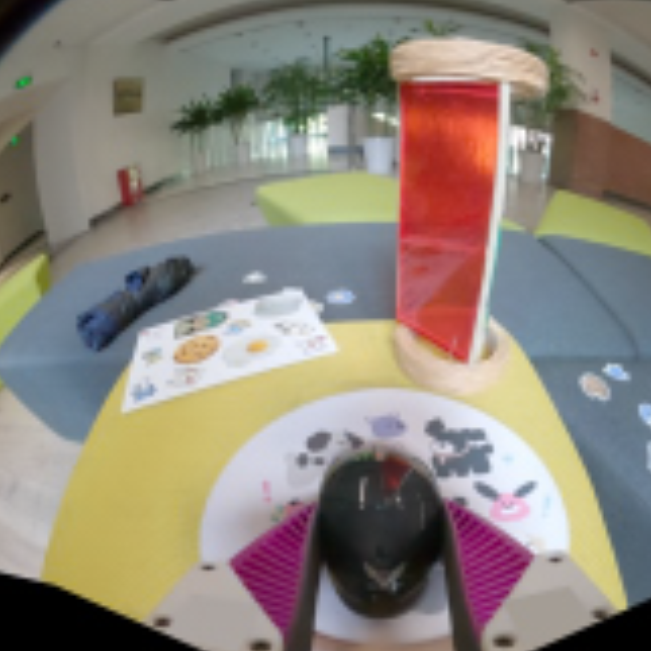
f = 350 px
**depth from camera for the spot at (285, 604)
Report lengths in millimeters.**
It's roughly 70mm from the lens.

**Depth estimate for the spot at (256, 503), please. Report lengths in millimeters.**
201mm.

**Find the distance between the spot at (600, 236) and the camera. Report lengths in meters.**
I'd estimate 0.756m.

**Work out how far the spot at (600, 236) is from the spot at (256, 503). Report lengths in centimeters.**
It comes to 105.6cm.

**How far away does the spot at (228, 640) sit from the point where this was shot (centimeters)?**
Its depth is about 5.3cm.

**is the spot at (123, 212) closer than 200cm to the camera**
No

